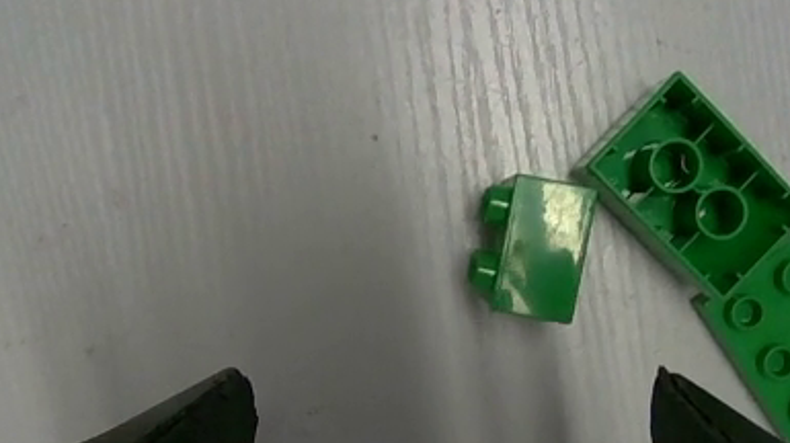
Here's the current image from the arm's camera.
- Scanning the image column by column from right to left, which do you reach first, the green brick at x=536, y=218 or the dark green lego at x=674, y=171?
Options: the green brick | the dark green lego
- the dark green lego
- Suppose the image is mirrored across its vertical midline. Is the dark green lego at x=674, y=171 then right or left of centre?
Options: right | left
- left
